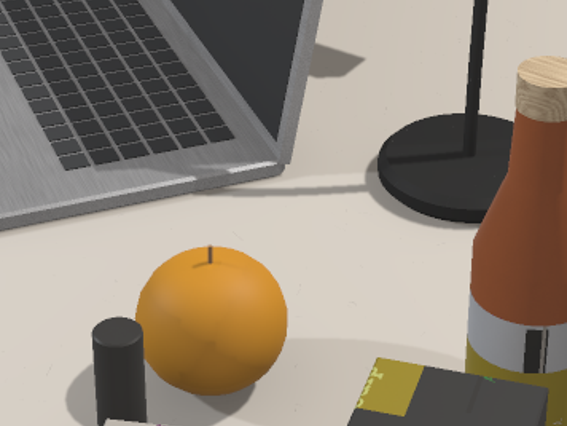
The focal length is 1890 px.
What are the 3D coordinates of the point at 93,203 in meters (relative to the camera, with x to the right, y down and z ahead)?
(-0.115, -0.006, 1.152)

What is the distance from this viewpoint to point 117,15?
135.5 cm

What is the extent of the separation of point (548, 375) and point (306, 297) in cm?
23.4

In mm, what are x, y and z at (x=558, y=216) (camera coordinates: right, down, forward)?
(123, 2, 843)

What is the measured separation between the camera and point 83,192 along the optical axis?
115.5 cm

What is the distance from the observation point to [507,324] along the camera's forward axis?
86.6 cm

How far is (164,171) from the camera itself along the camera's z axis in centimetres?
117.5

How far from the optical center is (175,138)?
121.0 centimetres

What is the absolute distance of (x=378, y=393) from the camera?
552 millimetres

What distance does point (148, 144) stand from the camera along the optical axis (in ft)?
3.94

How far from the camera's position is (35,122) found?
1.23m
